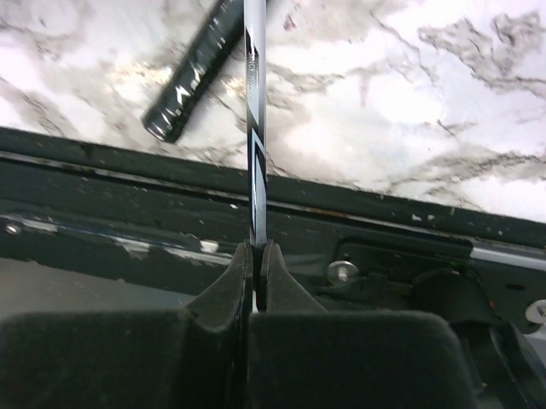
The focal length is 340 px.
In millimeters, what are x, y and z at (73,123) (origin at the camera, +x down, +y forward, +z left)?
(-67, 269, 164)

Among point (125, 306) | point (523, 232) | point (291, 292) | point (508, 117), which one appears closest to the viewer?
point (291, 292)

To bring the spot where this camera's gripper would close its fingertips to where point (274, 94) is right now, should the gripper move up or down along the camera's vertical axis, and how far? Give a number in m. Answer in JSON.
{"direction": "up", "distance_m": 0.098}

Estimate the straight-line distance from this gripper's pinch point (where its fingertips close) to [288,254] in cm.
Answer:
16.5

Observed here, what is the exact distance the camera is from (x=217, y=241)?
0.315 m

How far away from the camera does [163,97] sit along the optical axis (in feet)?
0.735

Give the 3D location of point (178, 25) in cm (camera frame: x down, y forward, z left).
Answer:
(-11.9, 21.9, 6.4)

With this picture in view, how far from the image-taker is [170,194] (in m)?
0.296

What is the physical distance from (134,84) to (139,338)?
0.829 ft

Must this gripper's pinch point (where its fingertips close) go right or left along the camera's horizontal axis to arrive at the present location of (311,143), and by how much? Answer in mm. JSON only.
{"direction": "right", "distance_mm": 33}

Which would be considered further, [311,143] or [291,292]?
[311,143]

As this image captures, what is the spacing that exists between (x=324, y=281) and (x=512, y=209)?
16.5 centimetres

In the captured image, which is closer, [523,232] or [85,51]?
[85,51]

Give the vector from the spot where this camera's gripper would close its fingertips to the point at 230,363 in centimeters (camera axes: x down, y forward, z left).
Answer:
(0.5, -9.6, 0.1)

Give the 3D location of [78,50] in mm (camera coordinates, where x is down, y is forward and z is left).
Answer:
(-111, 237, 141)

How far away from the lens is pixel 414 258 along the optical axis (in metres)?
0.287

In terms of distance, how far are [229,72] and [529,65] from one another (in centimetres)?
19.0

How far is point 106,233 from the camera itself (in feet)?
1.073

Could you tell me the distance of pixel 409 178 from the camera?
25.4 cm

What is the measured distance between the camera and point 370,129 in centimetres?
23.9

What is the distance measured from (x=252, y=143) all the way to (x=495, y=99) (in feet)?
0.598

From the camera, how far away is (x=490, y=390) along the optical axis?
17.6 centimetres

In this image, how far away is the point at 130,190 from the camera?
29.9 centimetres

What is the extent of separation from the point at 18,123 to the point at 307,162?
24.2cm

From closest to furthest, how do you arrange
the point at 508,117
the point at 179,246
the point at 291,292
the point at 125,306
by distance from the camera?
the point at 291,292, the point at 508,117, the point at 179,246, the point at 125,306

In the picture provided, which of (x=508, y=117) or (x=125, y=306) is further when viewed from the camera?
(x=125, y=306)

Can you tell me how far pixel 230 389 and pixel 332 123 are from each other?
207 millimetres
